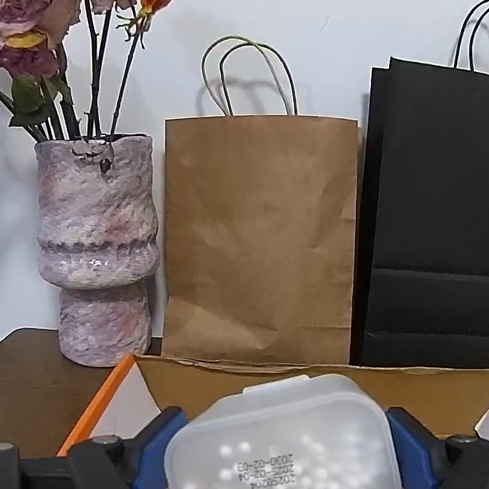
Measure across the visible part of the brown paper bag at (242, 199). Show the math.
Actual size ≈ 20.6 cm
Edge pixels: (164, 196), (355, 204)
Apparent size = √((355 − 164)² + (204 − 196)²) = 191 px
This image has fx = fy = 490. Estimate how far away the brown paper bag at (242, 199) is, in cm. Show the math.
Distance = focal length × actual size ÷ apparent size = 490 × 20.6 ÷ 191 = 52.8 cm
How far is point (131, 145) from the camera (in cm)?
43.9
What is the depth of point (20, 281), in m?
0.592
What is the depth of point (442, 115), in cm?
41.5
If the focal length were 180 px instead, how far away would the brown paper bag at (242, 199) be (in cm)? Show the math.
Distance = focal length × actual size ÷ apparent size = 180 × 20.6 ÷ 191 = 19.4 cm
